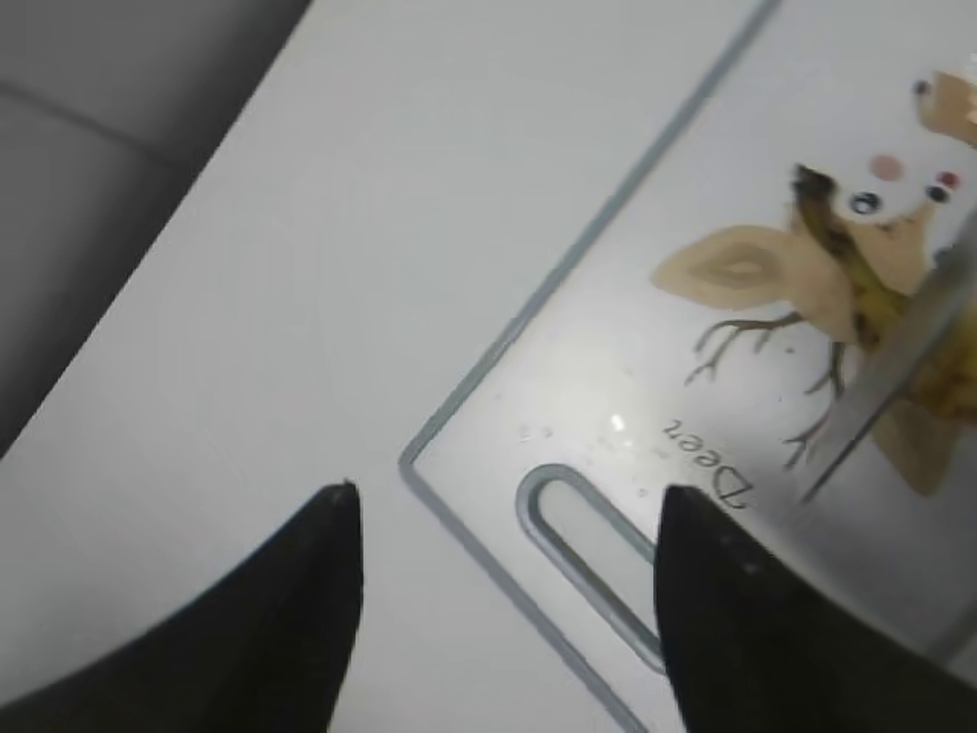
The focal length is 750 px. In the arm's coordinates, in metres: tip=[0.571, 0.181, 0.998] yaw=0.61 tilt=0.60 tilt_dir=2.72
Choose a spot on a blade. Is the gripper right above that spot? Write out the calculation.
Blade: at (944, 293)
Going straight down, the gripper lands at: (669, 492)
Error right in the picture: about 0.109 m
Error up in the picture: about 0.080 m
Picture right, in the arm's axes = (cos(yaw), sin(yaw)) = (cos(0.61), sin(0.61)) = (0.820, 0.573)
Picture up, in the arm's axes = (-sin(yaw), cos(yaw)) = (-0.573, 0.820)
Move = error right * picture right + error up * picture up = 0.109 * (0.820, 0.573) + 0.080 * (-0.573, 0.820) = (0.044, 0.128) m
Goal = tip + move = (0.571, 0.181) + (0.044, 0.128) = (0.615, 0.309) m
Length of the move = sqrt(0.044^2 + 0.128^2) = 0.135 m
Lined up (within 0.02 m)? 0.135 >= 0.02, so no
